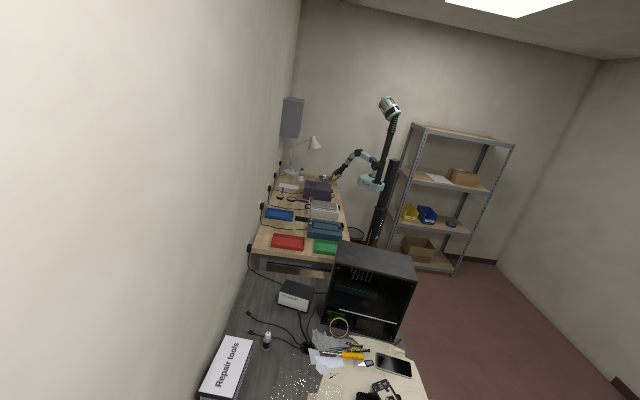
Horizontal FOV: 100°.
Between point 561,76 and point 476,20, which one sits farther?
point 561,76

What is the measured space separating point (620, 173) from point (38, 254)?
141.79 inches

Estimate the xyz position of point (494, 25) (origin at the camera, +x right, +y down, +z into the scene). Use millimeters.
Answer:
(1479, -1479, 2272)

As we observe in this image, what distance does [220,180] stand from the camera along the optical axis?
2.585 ft

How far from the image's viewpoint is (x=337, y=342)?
1.203 meters

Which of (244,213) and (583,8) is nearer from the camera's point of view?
(244,213)

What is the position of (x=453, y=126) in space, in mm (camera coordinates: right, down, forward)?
(1431, -788, 2873)

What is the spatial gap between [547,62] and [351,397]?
340.4 cm

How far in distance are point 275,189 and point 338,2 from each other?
177.8 centimetres

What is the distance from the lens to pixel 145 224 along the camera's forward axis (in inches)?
16.63

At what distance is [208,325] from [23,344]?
0.735 m

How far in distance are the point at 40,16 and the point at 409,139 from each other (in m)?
2.982

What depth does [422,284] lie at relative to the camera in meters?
2.944

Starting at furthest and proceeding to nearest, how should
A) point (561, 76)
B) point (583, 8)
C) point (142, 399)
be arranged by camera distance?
point (561, 76), point (583, 8), point (142, 399)

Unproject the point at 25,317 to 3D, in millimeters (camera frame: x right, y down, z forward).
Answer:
(-270, 108, 246)

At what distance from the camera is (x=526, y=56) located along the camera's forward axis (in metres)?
2.617

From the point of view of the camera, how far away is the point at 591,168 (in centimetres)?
260.0

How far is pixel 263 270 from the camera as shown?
5.528ft

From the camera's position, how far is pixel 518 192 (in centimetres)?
319.6

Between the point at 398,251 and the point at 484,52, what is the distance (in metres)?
2.267

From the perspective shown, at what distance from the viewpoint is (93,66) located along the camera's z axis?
277 millimetres

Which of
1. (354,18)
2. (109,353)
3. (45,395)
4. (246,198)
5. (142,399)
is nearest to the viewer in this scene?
(45,395)

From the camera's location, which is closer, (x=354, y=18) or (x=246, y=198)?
(x=246, y=198)
